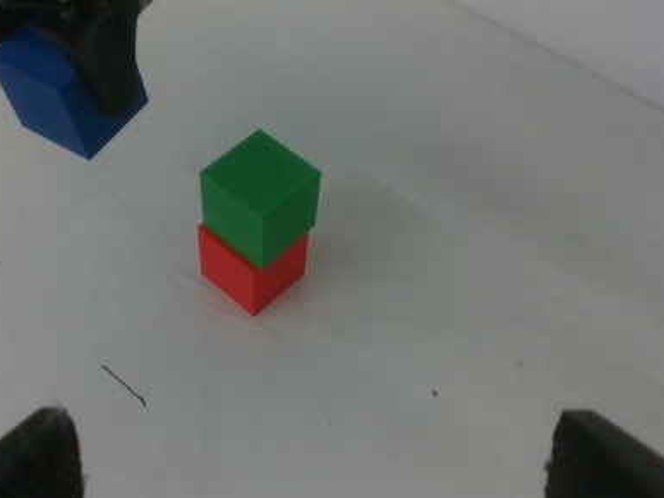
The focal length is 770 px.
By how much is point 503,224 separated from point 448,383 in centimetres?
13.7

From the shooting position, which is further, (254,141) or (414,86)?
(414,86)

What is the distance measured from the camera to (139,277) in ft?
1.680

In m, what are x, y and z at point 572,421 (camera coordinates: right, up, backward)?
(0.034, -0.025, -0.114)

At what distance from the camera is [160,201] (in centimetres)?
54.9

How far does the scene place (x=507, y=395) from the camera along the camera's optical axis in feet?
1.606

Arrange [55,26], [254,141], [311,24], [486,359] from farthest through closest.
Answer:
[311,24] → [486,359] → [254,141] → [55,26]

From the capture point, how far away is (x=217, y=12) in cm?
66.8

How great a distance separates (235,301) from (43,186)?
6.69 inches

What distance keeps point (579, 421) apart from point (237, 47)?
1.894 ft

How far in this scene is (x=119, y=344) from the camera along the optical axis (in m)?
0.483

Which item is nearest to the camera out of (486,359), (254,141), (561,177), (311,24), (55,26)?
(55,26)

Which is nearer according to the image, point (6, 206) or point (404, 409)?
point (404, 409)

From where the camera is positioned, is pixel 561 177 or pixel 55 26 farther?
pixel 561 177

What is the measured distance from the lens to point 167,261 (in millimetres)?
521

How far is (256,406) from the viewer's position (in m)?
0.468

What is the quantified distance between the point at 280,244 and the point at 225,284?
65 millimetres

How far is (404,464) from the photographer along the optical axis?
0.456 m

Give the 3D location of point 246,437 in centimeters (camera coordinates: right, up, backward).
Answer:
(-5.1, -11.1, -45.6)

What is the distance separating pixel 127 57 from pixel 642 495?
314 mm

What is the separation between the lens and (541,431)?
478 mm

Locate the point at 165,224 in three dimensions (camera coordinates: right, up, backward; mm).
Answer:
(-117, 18, -538)

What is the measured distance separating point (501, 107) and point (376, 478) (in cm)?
32.3
